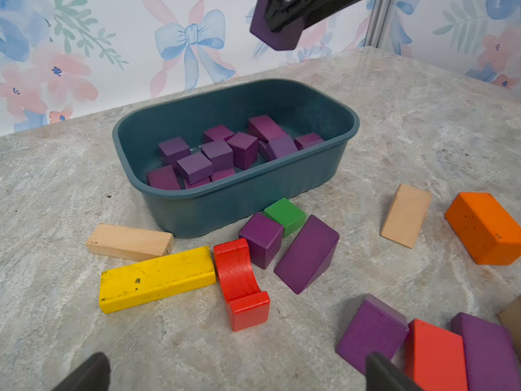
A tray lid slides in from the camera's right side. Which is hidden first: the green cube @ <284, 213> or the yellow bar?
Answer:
The green cube.
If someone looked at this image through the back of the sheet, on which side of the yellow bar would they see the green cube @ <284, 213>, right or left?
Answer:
Left.
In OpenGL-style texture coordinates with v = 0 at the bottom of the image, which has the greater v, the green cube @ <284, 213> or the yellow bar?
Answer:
The green cube.
